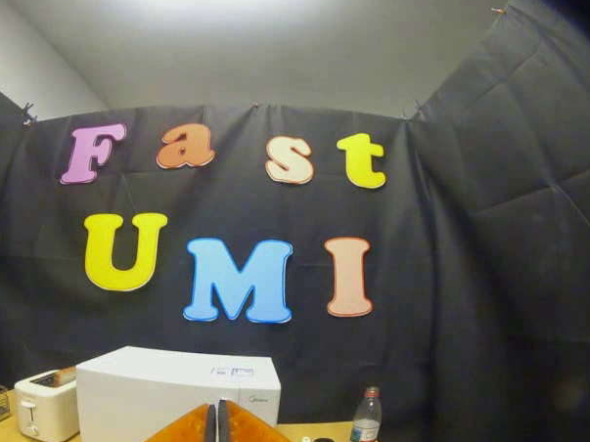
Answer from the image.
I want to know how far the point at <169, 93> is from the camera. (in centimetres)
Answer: About 262 centimetres.
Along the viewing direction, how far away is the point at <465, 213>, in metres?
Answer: About 0.99 metres.
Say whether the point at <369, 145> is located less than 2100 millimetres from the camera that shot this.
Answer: Yes.
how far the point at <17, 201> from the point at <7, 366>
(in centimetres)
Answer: About 75 centimetres.
